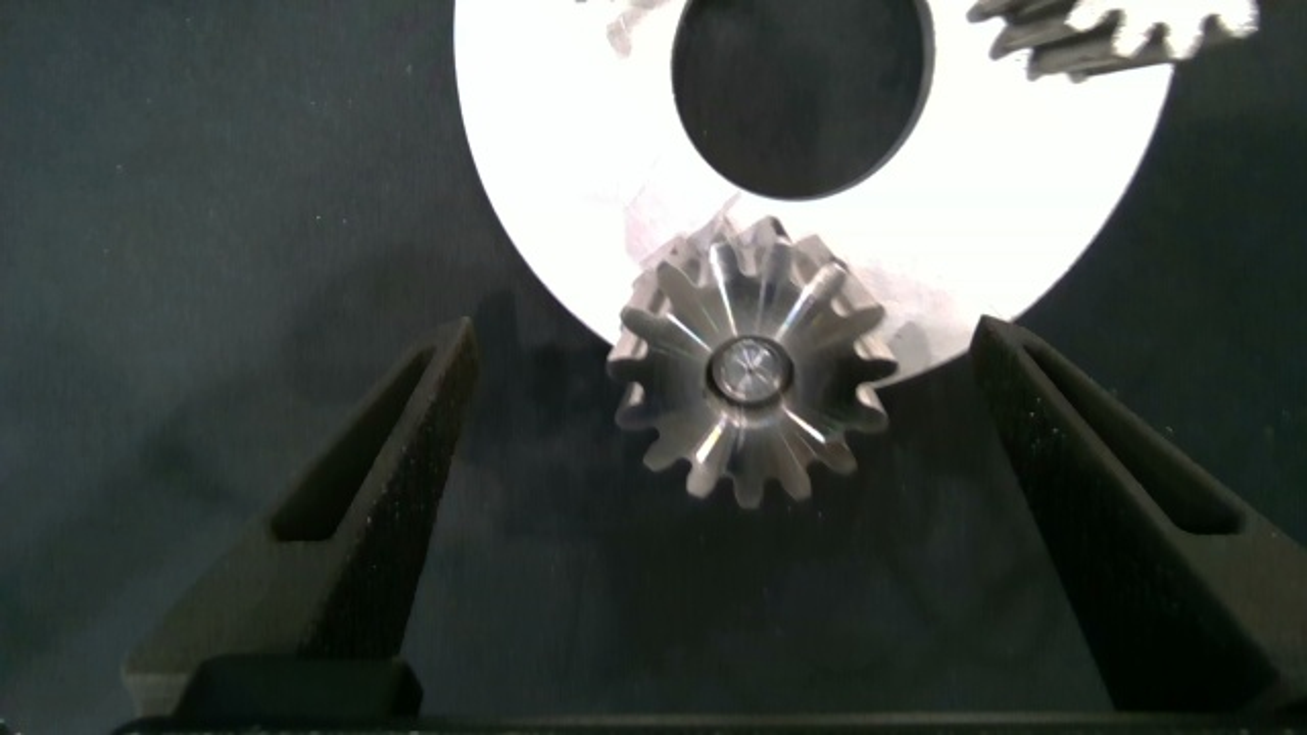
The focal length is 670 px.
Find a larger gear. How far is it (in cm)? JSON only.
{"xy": [750, 358], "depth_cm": 10.8}
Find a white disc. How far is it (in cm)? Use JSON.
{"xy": [969, 223], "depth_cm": 13.5}
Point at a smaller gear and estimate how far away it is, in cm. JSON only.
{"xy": [1087, 37], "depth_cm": 10.5}
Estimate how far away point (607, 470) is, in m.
0.166
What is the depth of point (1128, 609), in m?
0.082
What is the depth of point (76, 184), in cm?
15.3
